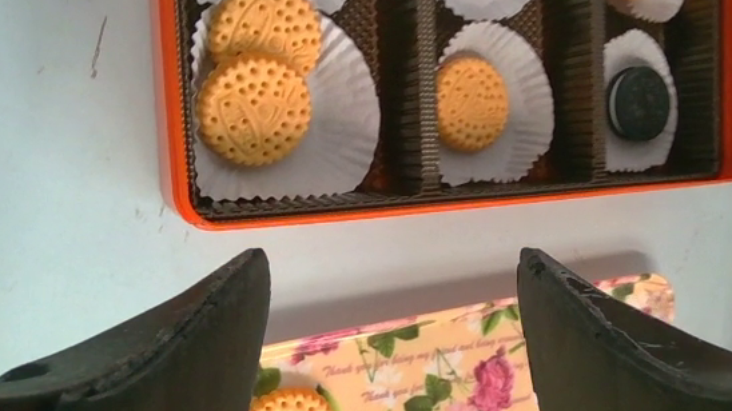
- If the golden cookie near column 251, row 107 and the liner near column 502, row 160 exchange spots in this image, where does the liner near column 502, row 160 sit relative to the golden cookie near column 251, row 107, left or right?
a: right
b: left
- b
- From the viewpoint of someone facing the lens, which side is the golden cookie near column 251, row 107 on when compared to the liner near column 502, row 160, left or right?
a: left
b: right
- b
